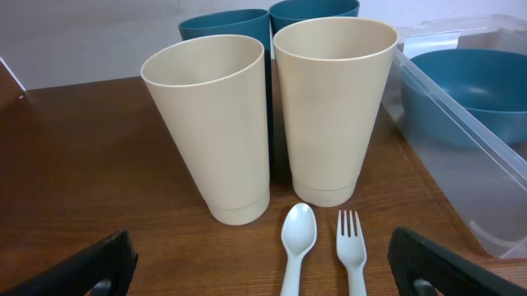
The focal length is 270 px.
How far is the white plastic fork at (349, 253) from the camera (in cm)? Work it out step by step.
True size ~ 2.5 cm
Opposite edges: (337, 256), (365, 250)
Size in pixels = sqrt((365 - 337)**2 + (256 - 250)**2) = 29 px
Depth = focal length * true size / size in pixels = 270 * 2.5 / 29 = 23.3 cm
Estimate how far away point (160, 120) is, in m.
0.45
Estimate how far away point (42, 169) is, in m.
0.39
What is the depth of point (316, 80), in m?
0.18
